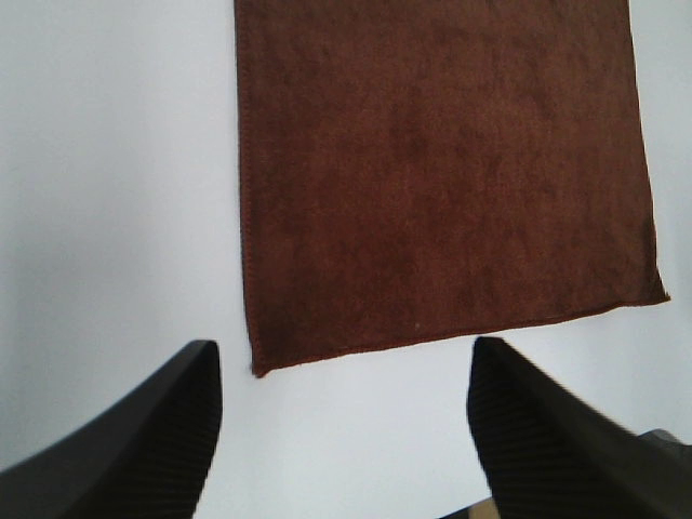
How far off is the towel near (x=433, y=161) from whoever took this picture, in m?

About 0.30 metres

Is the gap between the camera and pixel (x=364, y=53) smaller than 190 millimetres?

No

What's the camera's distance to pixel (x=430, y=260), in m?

About 0.29 metres

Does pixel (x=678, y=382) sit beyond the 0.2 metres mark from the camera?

Yes

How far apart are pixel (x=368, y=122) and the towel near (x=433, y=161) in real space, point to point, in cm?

About 5 centimetres

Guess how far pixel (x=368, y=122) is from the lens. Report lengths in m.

About 0.28 metres

